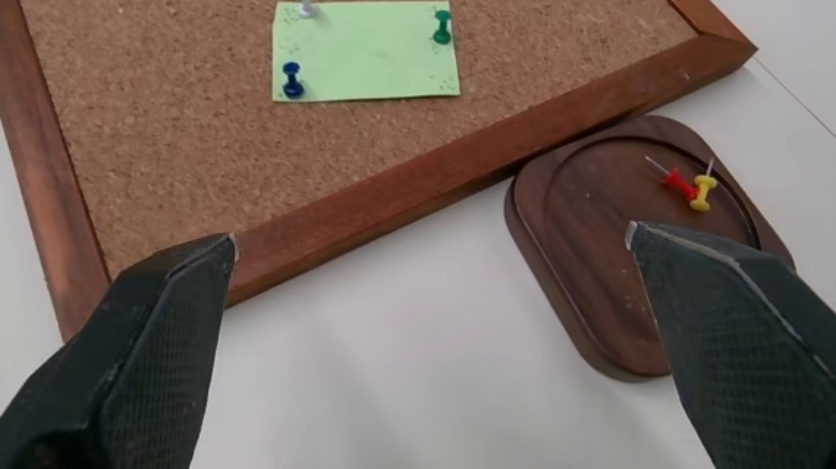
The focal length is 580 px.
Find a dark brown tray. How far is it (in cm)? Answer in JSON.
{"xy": [607, 274], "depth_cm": 20.1}
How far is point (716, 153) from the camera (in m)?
0.24
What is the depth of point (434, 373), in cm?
19.1
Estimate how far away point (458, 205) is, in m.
0.22
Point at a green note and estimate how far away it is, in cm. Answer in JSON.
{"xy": [364, 49], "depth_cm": 23.6}
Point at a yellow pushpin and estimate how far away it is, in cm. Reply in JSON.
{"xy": [700, 194], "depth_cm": 21.5}
